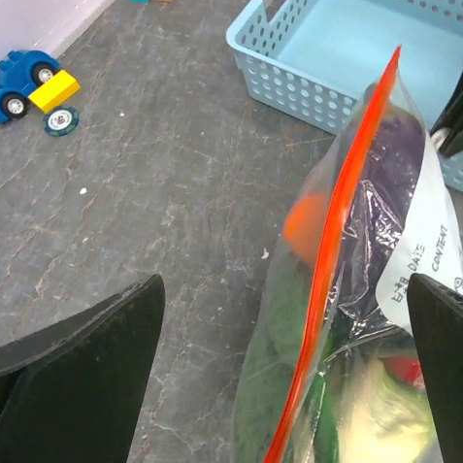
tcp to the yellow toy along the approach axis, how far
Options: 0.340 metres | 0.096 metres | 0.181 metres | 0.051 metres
0.340 metres
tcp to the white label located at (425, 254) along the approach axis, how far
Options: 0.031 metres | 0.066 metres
0.031 metres
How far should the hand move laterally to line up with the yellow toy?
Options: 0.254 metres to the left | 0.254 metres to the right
0.254 metres to the left
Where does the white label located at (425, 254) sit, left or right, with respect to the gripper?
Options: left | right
right
